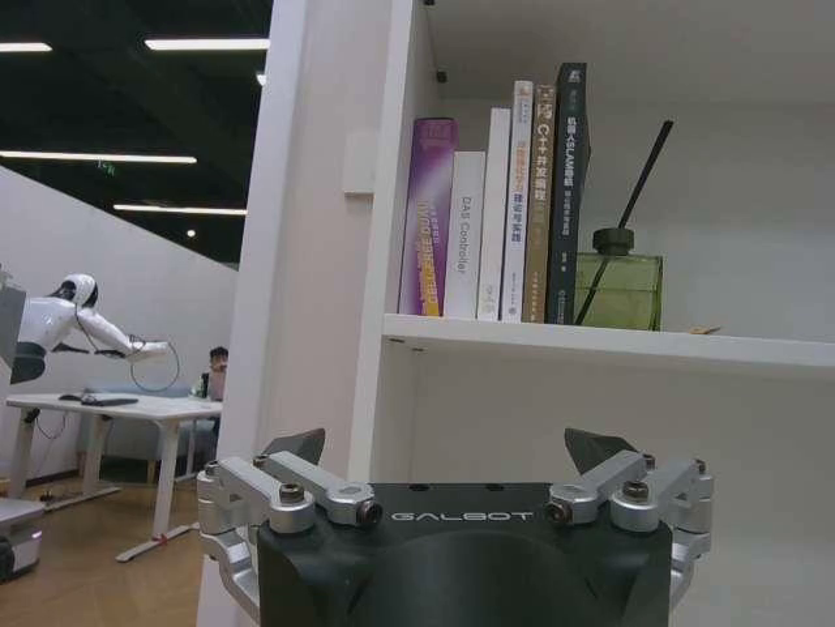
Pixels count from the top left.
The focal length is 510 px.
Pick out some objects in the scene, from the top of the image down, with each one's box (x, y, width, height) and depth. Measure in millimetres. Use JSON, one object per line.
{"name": "black book", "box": [545, 63, 46, 261], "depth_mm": 469}
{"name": "white book", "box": [501, 81, 33, 242], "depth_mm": 470}
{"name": "brown book", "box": [522, 85, 34, 238], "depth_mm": 476}
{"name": "white book", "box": [478, 108, 32, 213], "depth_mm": 477}
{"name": "purple book", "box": [398, 119, 60, 197], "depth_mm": 493}
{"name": "white book", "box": [444, 152, 41, 168], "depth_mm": 484}
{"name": "green glass diffuser bottle", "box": [575, 227, 88, 103], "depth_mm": 508}
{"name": "white humanoid robot", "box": [12, 274, 156, 110], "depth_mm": 2344}
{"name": "white desk", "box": [7, 393, 215, 169], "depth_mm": 2742}

